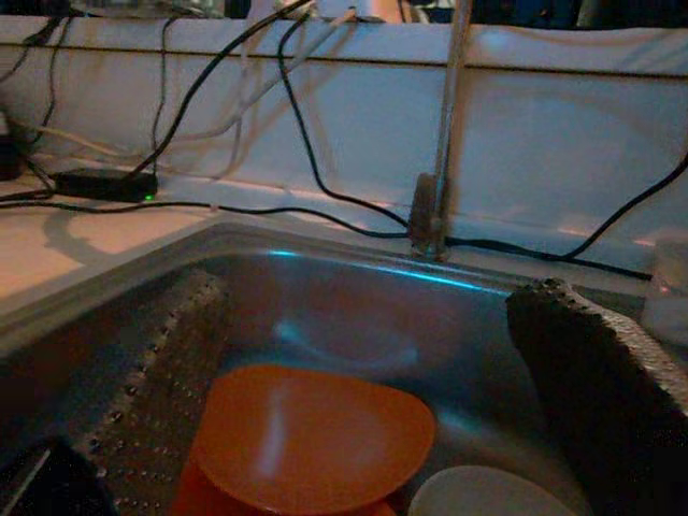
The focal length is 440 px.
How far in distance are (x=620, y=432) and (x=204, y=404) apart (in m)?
0.07

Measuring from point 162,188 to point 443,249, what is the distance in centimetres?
41.5

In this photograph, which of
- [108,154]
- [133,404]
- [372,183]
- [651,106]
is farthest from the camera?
[108,154]

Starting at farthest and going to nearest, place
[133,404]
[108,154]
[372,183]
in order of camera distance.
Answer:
[108,154] > [372,183] > [133,404]

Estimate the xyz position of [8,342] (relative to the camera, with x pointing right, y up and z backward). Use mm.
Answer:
(-234, -61, -300)

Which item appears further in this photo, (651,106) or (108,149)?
(108,149)

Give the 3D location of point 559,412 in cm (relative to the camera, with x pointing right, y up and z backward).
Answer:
(4.1, -3.0, -8.3)

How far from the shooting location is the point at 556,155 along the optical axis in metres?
0.45

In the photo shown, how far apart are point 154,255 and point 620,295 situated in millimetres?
470

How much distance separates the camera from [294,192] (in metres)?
0.57

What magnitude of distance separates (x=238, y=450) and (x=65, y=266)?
0.793 feet

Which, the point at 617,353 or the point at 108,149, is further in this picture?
the point at 108,149

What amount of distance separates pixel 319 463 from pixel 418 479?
3.89 inches

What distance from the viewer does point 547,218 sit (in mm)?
482

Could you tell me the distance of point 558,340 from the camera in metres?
0.08

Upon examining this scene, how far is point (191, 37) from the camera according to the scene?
530 millimetres

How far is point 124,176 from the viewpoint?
60.5cm

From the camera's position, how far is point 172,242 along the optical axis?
482 millimetres

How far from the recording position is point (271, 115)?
53.9 cm

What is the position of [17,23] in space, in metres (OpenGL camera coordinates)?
(-0.475, 0.338, -0.629)

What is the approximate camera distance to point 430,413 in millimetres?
437

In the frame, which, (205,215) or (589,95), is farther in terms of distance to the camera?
(205,215)

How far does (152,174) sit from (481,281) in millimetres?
471
